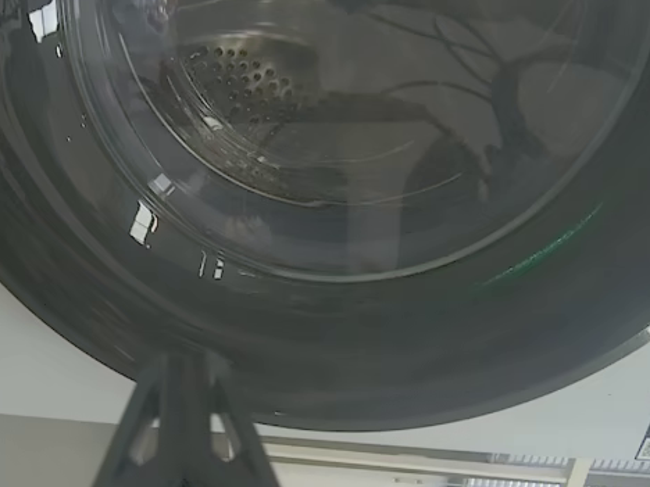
### What depth would a depth sensor at the camera report for the spot at (597, 343) (cm)? Digits only.
35.7

### I'm checking: the spot at (165, 110) further than 60 cm from the camera? (Y/N)
N.

### From the camera, how far is the spot at (382, 350) (cm)? Digits only.
37.3

### Tell me the distance from the camera to the spot at (163, 262). Give it in cm. Digits only.
36.0

